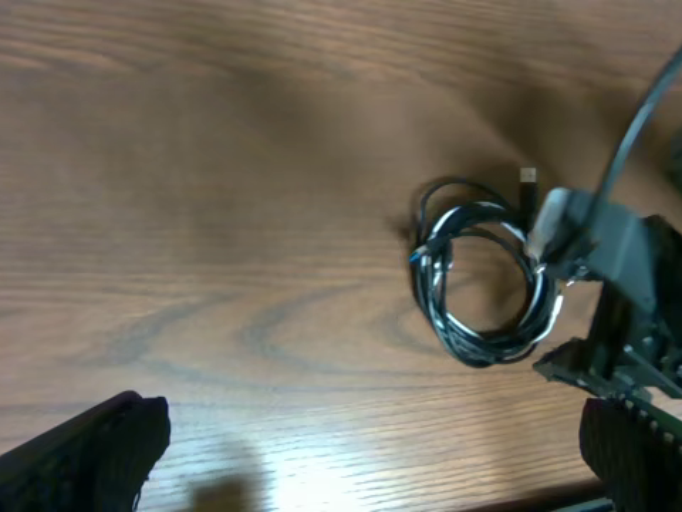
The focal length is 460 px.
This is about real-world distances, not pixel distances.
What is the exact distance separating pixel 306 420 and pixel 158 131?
255 mm

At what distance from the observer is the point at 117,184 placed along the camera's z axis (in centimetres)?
36.3

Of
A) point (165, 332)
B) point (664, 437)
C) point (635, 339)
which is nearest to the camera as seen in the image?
point (664, 437)

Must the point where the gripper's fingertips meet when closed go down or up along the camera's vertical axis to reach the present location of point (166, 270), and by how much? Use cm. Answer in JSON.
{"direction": "up", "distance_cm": 2.2}

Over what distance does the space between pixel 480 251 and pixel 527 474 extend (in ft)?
0.667

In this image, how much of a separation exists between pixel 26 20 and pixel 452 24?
1.172 feet

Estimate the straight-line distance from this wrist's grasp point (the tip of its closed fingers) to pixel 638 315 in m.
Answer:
0.230

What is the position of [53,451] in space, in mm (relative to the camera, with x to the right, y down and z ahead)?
(-42, 29, 71)

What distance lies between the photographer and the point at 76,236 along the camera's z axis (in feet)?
1.156

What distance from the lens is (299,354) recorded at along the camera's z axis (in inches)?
14.64

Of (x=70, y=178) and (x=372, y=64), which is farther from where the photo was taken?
(x=372, y=64)

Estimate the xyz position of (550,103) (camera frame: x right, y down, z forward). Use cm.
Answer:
(21.4, -15.6, 45.3)

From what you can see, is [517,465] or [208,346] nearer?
[208,346]

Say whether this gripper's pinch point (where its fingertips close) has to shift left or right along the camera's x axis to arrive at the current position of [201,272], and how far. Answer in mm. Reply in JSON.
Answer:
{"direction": "left", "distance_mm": 114}

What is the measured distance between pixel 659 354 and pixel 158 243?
1.144ft

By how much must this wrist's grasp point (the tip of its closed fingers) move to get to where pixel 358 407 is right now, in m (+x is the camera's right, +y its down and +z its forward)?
(0.008, 0.089, 0.280)

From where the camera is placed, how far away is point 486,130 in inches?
17.06

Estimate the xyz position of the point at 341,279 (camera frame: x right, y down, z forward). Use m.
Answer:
(0.002, 0.020, 0.387)

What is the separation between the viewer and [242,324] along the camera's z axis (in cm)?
36.7

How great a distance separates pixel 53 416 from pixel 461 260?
33.4 cm

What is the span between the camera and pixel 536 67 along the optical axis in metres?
0.455

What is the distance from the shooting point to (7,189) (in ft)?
1.142

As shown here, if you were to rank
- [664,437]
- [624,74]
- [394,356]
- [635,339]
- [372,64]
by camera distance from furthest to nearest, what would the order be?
[624,74], [372,64], [394,356], [635,339], [664,437]

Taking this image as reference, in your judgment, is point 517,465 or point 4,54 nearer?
point 4,54

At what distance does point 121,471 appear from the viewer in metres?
0.083

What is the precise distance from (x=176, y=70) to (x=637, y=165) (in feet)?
1.502

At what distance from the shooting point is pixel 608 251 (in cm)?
25.5
